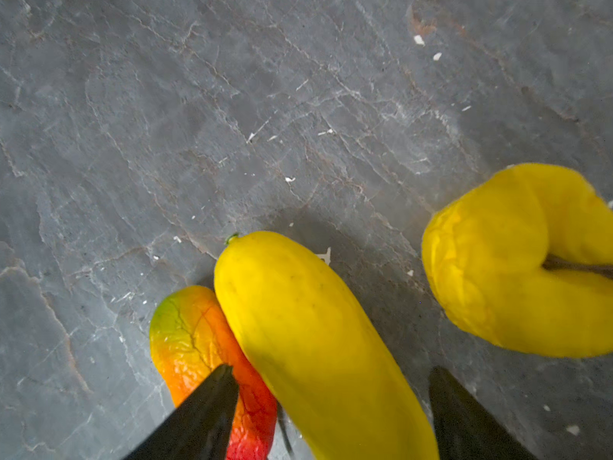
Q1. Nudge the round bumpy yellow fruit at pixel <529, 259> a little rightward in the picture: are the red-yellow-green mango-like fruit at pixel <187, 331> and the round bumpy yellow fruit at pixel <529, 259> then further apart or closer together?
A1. further apart

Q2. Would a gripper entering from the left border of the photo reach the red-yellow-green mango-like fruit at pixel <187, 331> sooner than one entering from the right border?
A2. yes

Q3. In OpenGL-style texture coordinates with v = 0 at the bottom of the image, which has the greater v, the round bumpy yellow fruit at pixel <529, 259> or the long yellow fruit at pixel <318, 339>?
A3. the round bumpy yellow fruit

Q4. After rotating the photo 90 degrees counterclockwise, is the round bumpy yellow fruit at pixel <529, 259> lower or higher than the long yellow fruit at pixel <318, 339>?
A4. higher

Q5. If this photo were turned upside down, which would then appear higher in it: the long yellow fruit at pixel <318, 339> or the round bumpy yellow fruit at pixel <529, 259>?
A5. the long yellow fruit

